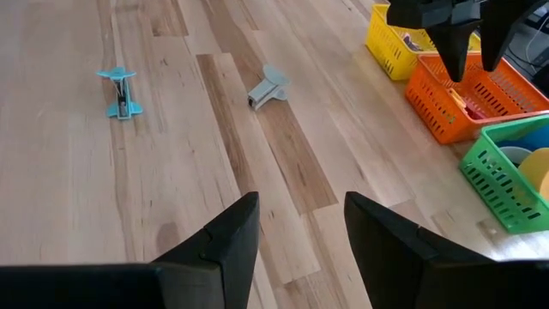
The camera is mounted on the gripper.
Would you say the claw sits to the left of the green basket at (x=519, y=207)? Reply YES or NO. YES.
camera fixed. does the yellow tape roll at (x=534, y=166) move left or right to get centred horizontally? left
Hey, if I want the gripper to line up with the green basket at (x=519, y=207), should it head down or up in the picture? down
